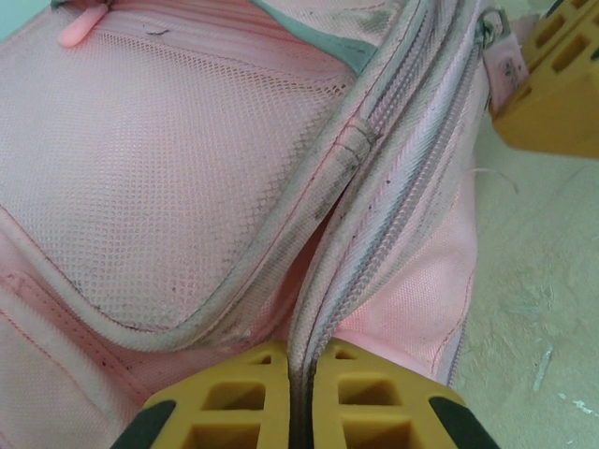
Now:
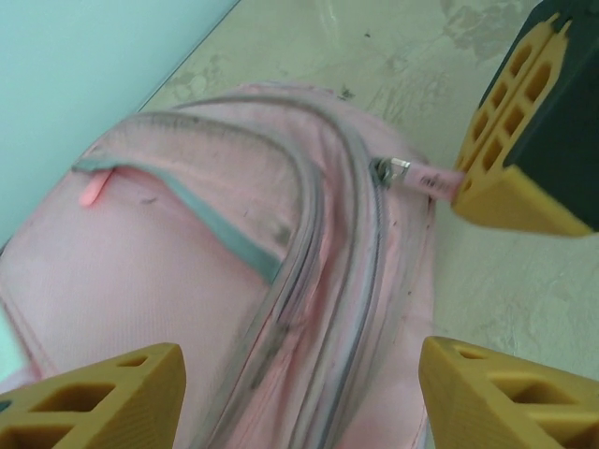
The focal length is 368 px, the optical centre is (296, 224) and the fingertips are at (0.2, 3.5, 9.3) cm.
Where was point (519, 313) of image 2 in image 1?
[558, 264]
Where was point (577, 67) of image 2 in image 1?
out of view
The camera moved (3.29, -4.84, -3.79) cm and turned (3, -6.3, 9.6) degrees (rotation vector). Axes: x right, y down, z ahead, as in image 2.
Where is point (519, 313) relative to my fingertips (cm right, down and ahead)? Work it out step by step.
Same point in image 1: (558, 264)
Lens distortion: small
Without the rotation = (558, 264) rotated by (-3, 6.3, -9.6) degrees = (631, 236)
Parallax in x = 631 - 519 = 112 px
Pixels from centre = 631 - 296 = 335 px
Depth = (focal length × move right - pixels from centre × move ahead) / parallax = (368 × 3.29 - 335 × (-3.79)) / 112 = (1210.72 - (-1269.65)) / 112 = 2480.37 / 112 = 22.1 cm
Right of the camera ≈ 13.6 cm
Down from the camera ≈ 5.4 cm
Offset = (right, down, depth) - fingertips = (13.6, 5.4, 22.1) - (0.2, 3.5, 9.3) = (13.4, 1.9, 12.8) cm
Between the fingers? no
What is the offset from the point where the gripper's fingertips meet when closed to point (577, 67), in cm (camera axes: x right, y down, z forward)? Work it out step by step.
Same point in image 1: out of view, so can't triangulate
Depth by eye ≈ 8.2 cm
Right of the camera = (x - centre x) × depth / focal length = (577 - 296) × 8.2 / 368 = 6.3 cm
Down from the camera = (y - centre y) × depth / focal length = (67 - 224) × 8.2 / 368 = -3.5 cm
Offset = (right, down, depth) - fingertips = (6.3, -3.5, 8.2) - (0.2, 3.5, 9.3) = (6.1, -7.0, -1.1) cm
Between the fingers? no
